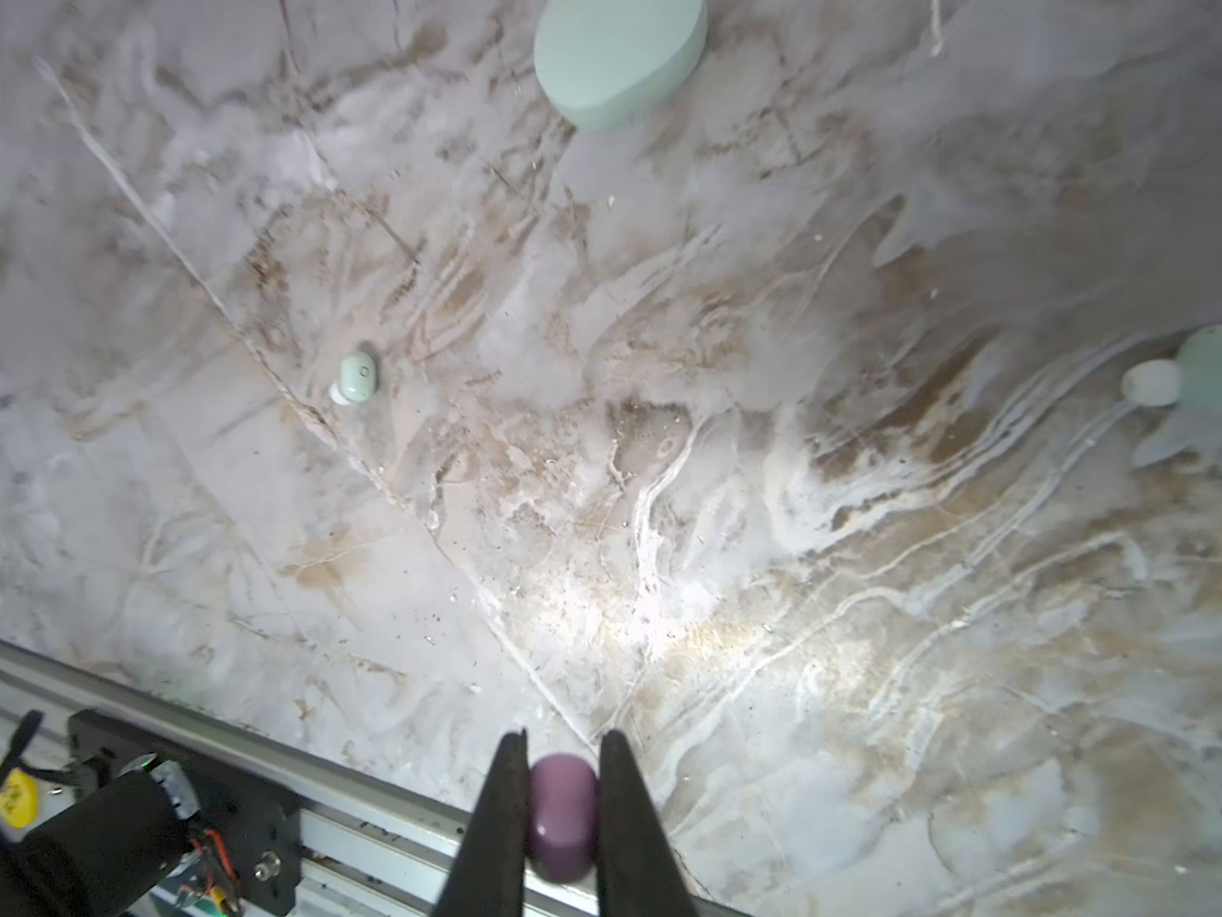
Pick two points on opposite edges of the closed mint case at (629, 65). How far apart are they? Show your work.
Real size ≈ 5.6 cm
Opposite edges: (534, 65), (696, 65)
Size in pixels = 696 − 534 = 162 px
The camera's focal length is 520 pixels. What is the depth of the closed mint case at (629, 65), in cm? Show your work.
Distance from the camera = focal length × real size / size in pixels = 520 × 5.6 / 162 = 18.0 cm
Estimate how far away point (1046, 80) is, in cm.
15.5
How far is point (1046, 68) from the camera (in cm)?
15.5
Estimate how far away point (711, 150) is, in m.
0.189
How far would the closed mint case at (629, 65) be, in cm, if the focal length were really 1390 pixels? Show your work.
Distance from the camera = focal length × real size / size in pixels = 1390 × 5.6 / 162 = 48.0 cm
